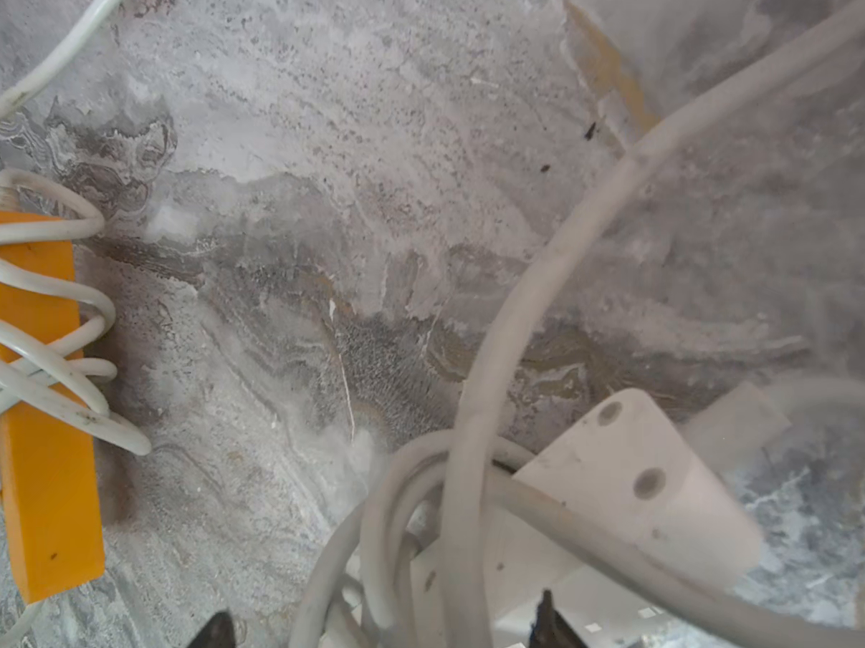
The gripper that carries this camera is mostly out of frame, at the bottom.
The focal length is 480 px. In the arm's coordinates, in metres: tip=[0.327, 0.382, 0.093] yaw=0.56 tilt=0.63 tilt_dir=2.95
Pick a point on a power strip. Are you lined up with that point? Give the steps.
Power strip: at (631, 472)
Spot straight below the gripper: (498, 516)
Gap right in the picture ~ 0.041 m
Gap up in the picture ~ 0.028 m
Picture right, in the arm's axes = (cos(yaw), sin(yaw)) = (cos(0.56), sin(0.56)) = (0.847, 0.531)
Picture up, in the arm's axes = (-sin(yaw), cos(yaw)) = (-0.531, 0.847)
Move = gap right * picture right + gap up * picture up = 0.041 * (0.847, 0.531) + 0.028 * (-0.531, 0.847) = (0.020, 0.045) m
Goal = tip + move = (0.327, 0.382) + (0.020, 0.045) = (0.347, 0.427) m
Distance to move = sqrt(0.020**2 + 0.045**2) = 0.049 m
Lined up (within 0.02 m)? 0.049 >= 0.02, so no
